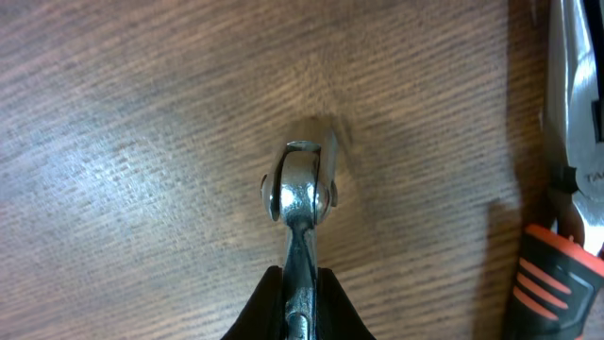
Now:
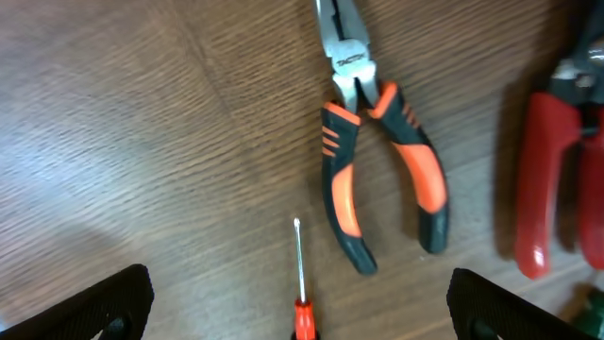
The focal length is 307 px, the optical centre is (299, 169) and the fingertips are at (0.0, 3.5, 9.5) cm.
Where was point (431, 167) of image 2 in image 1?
out of view
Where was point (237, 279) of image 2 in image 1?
out of view
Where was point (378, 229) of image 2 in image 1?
out of view
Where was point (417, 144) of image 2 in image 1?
out of view
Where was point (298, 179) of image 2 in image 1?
[462, 322]
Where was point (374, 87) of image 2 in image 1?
out of view
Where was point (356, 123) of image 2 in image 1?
[601, 273]
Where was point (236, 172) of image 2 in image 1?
[369, 303]
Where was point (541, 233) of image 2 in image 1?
out of view
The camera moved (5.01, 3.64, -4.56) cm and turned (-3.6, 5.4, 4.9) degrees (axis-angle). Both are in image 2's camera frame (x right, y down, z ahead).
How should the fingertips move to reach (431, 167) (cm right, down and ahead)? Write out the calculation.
Match in image 1: out of view, so can't triangulate
Depth ≈ 14.1 cm
Right of the camera = (x − centre x) × depth / focal length = (431 − 299) × 14.1 / 307 = 6.1 cm
Down from the camera = (y − centre y) × depth / focal length = (167 − 169) × 14.1 / 307 = -0.1 cm
From the fingertips = (right, down, depth) − fingertips = (6.1, -0.1, 14.1) − (0.0, 3.5, 9.5) = (6.1, -3.6, 4.6) cm
Between the fingers? no
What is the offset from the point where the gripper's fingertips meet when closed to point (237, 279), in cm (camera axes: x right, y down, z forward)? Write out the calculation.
Match in image 1: out of view, so can't triangulate
Depth ≈ 17.3 cm
Right of the camera = (x − centre x) × depth / focal length = (237 − 299) × 17.3 / 307 = -3.5 cm
Down from the camera = (y − centre y) × depth / focal length = (279 − 169) × 17.3 / 307 = 6.2 cm
From the fingertips = (right, down, depth) − fingertips = (-3.5, 6.2, 17.3) − (0.0, 3.5, 9.5) = (-3.5, 2.7, 7.8) cm
Between the fingers? no
